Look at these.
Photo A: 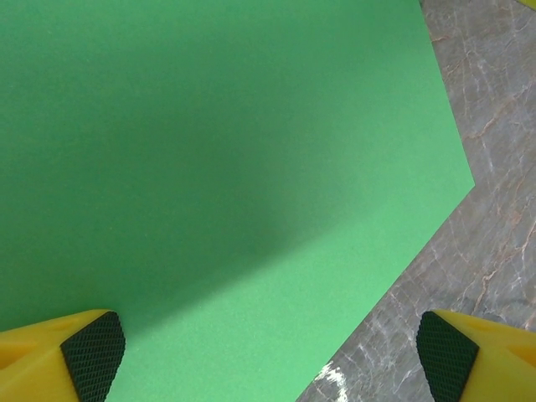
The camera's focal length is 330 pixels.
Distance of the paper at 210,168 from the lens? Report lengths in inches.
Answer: 4.0
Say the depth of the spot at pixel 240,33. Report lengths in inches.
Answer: 3.9
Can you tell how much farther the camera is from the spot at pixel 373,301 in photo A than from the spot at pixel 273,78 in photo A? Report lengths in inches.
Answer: 1.6
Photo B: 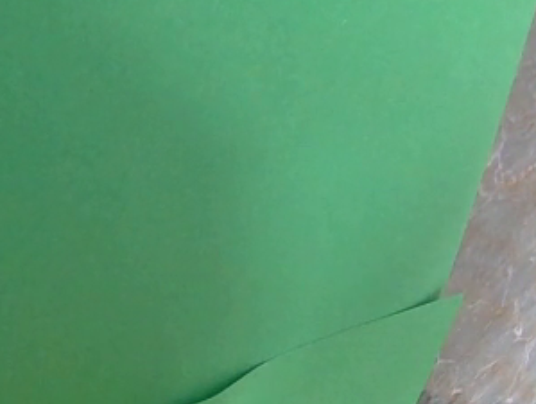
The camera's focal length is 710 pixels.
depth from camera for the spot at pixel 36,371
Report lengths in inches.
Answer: 2.8
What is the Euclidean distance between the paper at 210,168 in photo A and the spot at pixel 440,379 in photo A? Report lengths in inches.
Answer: 3.3
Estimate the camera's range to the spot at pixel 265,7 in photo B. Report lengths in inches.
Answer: 2.9
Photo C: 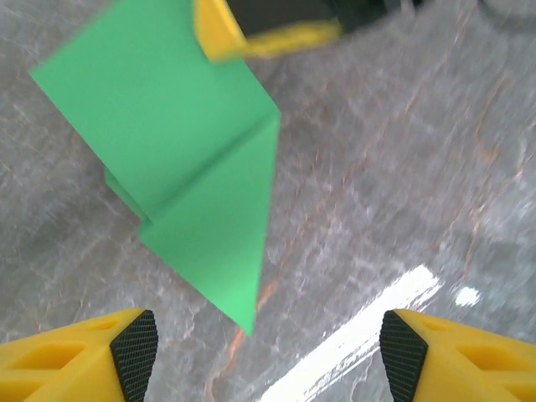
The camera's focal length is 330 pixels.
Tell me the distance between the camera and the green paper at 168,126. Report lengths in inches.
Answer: 6.4
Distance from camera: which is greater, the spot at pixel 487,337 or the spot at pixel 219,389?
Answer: spot at pixel 219,389
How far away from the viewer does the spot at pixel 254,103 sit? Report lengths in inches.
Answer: 6.4
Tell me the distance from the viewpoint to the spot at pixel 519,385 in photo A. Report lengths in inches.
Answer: 2.3
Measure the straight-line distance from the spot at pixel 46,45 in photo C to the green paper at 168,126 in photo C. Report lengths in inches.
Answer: 5.2
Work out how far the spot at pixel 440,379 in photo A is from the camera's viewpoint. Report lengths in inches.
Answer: 3.3
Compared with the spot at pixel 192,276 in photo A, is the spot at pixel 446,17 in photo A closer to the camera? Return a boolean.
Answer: False
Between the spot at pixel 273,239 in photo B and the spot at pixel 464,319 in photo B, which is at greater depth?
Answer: spot at pixel 464,319 in photo B
